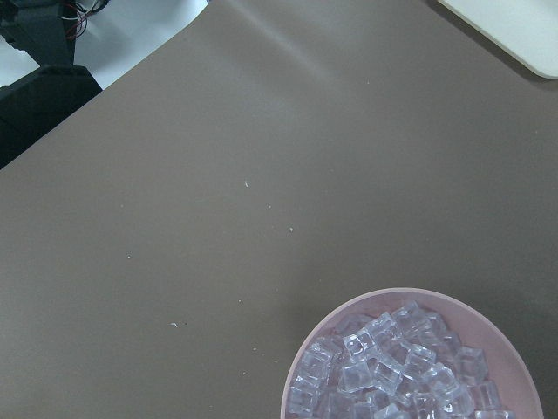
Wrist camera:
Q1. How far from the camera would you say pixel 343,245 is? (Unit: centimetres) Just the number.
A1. 43.9

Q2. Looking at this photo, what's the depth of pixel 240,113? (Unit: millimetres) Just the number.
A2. 477

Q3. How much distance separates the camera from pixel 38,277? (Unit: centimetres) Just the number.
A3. 42.6

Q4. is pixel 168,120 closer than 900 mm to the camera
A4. Yep.

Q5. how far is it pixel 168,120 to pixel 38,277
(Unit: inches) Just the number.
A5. 8.7

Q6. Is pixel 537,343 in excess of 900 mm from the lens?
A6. Nope.

